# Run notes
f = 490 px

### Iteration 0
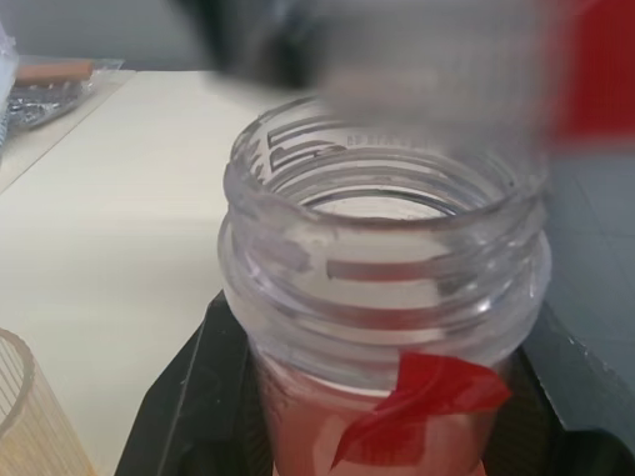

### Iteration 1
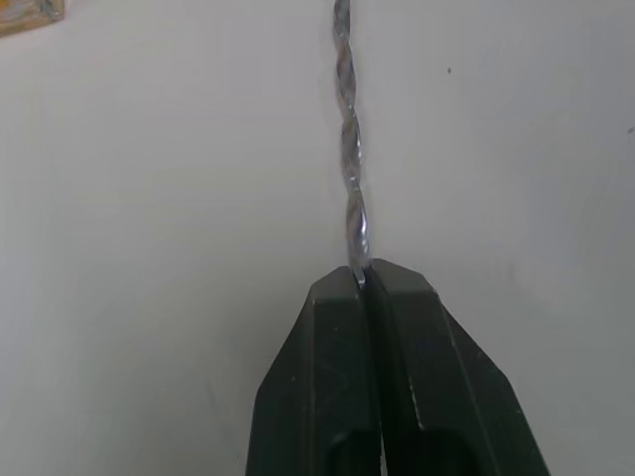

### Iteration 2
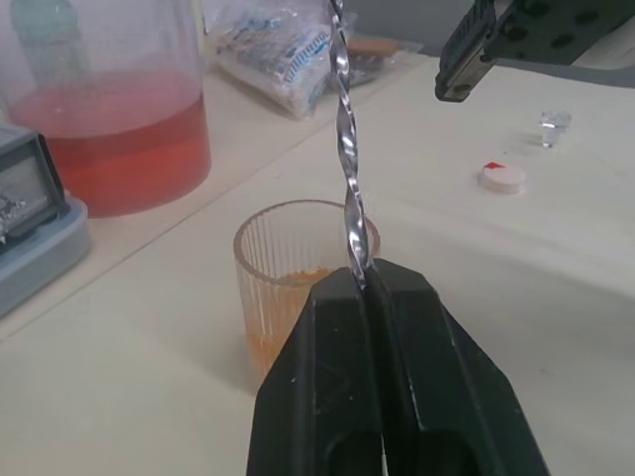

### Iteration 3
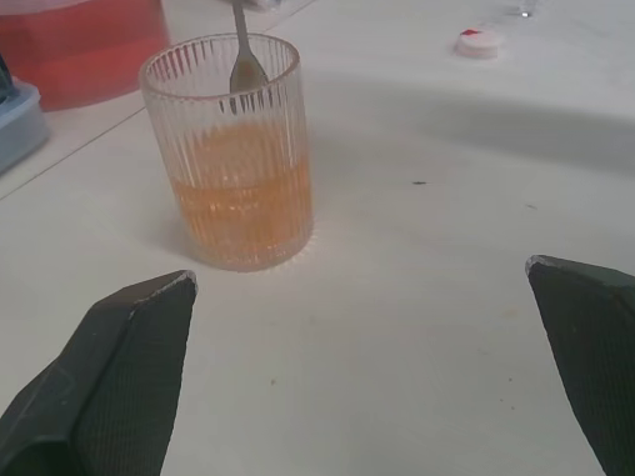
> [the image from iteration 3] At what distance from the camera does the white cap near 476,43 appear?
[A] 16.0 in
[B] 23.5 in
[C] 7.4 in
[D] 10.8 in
[A]
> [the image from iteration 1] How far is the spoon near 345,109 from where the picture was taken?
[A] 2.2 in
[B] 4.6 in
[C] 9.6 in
[B]
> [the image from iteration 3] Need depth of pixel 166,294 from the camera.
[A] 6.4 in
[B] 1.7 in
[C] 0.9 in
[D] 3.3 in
[D]
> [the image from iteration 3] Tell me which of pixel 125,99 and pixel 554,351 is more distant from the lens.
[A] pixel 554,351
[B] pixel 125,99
[B]
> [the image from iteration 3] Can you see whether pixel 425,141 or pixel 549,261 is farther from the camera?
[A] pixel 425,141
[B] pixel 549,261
[A]
